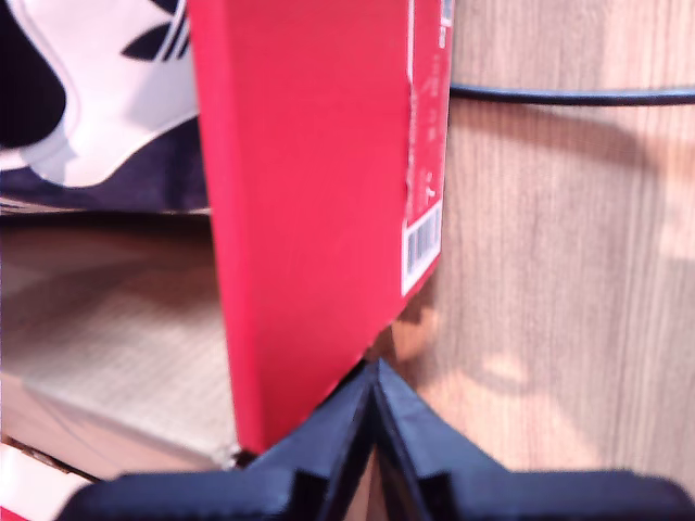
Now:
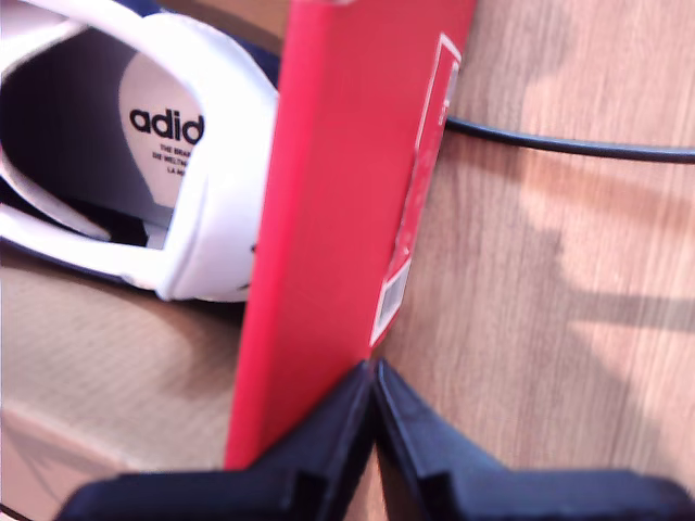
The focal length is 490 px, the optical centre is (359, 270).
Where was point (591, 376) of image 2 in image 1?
[586, 351]
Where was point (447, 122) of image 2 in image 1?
hidden
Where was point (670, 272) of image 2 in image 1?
[654, 244]
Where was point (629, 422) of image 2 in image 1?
[630, 394]
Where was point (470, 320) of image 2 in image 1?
[463, 307]
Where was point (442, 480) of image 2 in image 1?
on the gripper
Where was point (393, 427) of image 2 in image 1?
on the gripper
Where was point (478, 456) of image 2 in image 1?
on the gripper
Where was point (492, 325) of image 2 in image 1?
[484, 309]
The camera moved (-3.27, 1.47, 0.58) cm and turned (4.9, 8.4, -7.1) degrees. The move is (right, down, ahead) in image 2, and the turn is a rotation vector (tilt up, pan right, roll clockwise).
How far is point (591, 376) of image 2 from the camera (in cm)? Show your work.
In image 1: (586, 351)
Lens distortion: small
With the camera's turn undone = (586, 351) rotated by (-4.9, -8.4, 7.1) degrees = (494, 412)
Shift in x = 494 - 591 = -97 px
Pixels from centre = 494 - 359 = 135 px
Depth = (focal length * move right - pixels from centre * move ahead) / shift = (490 * (-3.27) - 135 * 0.58) / (-97) = (-1602.3 - 78.3) / (-97) = -1680.6 / (-97) = 17.3 cm
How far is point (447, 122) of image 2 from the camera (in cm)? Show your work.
In image 1: hidden, so can't triangulate
Depth by eye ≈ 17.3 cm
